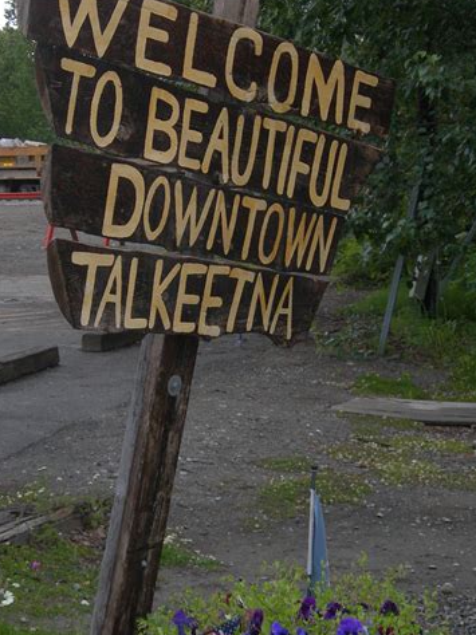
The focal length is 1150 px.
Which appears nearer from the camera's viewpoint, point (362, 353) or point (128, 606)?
point (128, 606)

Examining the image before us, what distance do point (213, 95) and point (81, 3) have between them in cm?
61

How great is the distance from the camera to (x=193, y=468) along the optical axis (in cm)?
785

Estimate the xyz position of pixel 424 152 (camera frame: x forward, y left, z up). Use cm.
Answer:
(1014, -164, 146)

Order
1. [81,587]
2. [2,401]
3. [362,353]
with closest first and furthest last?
[81,587]
[2,401]
[362,353]

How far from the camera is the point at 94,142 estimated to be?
3315 millimetres

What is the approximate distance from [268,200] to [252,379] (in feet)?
24.0

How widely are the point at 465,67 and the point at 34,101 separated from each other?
5385 centimetres

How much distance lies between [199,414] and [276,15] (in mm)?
3803

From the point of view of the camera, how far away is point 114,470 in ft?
24.6

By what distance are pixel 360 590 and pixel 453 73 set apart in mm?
6298

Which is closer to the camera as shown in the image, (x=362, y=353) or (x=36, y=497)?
(x=36, y=497)

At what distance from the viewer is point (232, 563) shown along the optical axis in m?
6.03

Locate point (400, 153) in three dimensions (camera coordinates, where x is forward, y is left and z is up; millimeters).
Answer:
(10758, -1517, 1536)

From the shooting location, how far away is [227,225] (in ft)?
12.5

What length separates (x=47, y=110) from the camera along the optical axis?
3198 mm

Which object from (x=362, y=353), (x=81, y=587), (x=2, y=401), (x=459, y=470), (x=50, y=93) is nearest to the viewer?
(x=50, y=93)

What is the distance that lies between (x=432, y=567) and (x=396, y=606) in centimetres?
280

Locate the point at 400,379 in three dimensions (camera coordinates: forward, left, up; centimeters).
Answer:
(1121, -157, -60)

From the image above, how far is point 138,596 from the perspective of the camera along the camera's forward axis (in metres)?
3.72

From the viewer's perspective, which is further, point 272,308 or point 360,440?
point 360,440

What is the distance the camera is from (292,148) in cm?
402

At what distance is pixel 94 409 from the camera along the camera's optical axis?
9.56 meters
